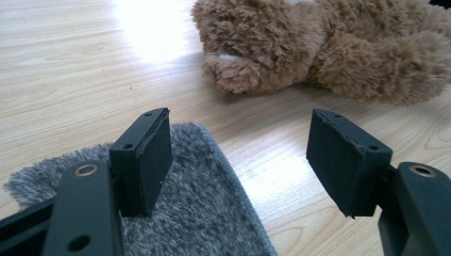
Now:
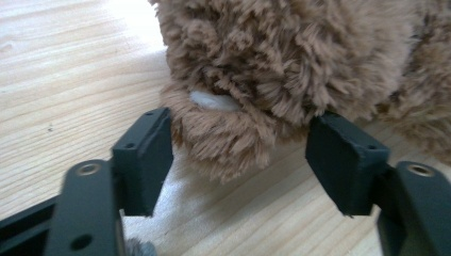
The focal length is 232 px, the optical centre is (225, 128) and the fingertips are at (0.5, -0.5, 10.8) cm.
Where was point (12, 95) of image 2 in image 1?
[107, 71]
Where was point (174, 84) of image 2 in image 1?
[211, 53]
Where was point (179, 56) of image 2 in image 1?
[214, 38]
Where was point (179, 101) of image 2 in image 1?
[213, 58]
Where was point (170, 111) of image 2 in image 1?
[207, 67]
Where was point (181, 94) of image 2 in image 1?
[214, 56]
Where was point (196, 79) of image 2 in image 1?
[222, 49]
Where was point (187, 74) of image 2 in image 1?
[218, 47]
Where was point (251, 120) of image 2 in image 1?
[248, 62]
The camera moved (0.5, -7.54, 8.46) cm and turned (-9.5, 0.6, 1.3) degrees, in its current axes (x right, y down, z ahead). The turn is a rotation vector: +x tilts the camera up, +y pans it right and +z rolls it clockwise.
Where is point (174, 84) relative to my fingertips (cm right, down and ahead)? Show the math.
Match in image 1: (211, 53)
Lens distortion: small
Without the rotation = (211, 53) rotated by (9.5, -0.6, -1.3) degrees = (205, 8)
Shift in y = 8 − 84 = -76 px
Pixels from centre = 8 − 128 = -120 px
Depth = (focal length × move down − pixels from centre × move ahead) / shift = (232 × (-7.54) − (-120) × 8.46) / (-76) = (-1749.28 − (-1015.2)) / (-76) = -734.08 / (-76) = 9.7 cm
Right of the camera = (x − centre x) × depth / focal length = (174 − 225) × 9.7 / 232 = -2.1 cm
Down from the camera = (y − centre y) × depth / focal length = (84 − 128) × 9.7 / 232 = -1.8 cm
From the fingertips = (right, down, depth) − fingertips = (-2.1, -1.8, 9.7) − (0.5, -0.5, 10.8) = (-2.6, -1.3, -1.1) cm
Between the fingers? maybe
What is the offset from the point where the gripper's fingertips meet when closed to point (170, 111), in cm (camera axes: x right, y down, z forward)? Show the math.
Match in image 1: (207, 67)
Lens distortion: small
Without the rotation = (207, 67) rotated by (9.5, -0.6, -1.3) degrees = (201, 24)
Shift in y = 24 − 111 = -87 px
Pixels from centre = 24 − 128 = -104 px
Depth = (focal length × move down − pixels from centre × move ahead) / shift = (232 × (-7.54) − (-104) × 8.46) / (-87) = (-1749.28 − (-879.84)) / (-87) = -869.44 / (-87) = 10.0 cm
Right of the camera = (x − centre x) × depth / focal length = (170 − 225) × 10.0 / 232 = -2.4 cm
Down from the camera = (y − centre y) × depth / focal length = (111 − 128) × 10.0 / 232 = -0.7 cm
From the fingertips = (right, down, depth) − fingertips = (-2.4, -0.7, 10.0) − (0.5, -0.5, 10.8) = (-2.9, -0.2, -0.8) cm
Between the fingers? maybe
